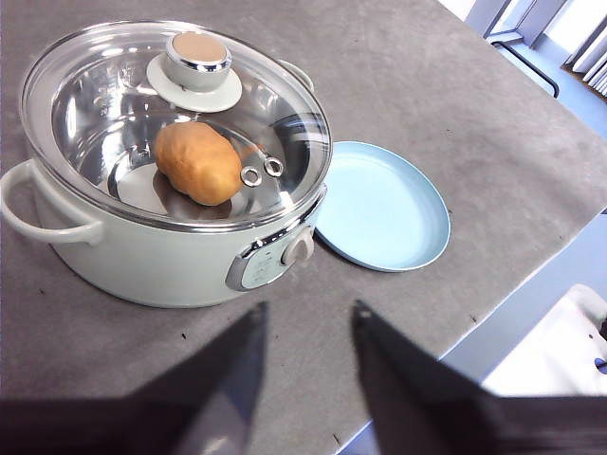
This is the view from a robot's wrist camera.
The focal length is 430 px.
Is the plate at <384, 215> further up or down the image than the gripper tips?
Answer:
up
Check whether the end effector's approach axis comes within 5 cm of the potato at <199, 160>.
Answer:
no
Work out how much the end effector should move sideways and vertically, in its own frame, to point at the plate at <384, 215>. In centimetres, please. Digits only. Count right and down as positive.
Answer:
[9.4, 10.4]
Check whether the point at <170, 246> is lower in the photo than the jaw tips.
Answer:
no
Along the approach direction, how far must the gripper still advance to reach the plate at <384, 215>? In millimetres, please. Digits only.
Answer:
400
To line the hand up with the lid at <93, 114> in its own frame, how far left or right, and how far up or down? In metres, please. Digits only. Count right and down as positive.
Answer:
[-0.191, -0.032]
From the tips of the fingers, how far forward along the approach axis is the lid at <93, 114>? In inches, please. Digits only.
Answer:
10.9
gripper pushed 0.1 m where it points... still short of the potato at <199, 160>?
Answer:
yes
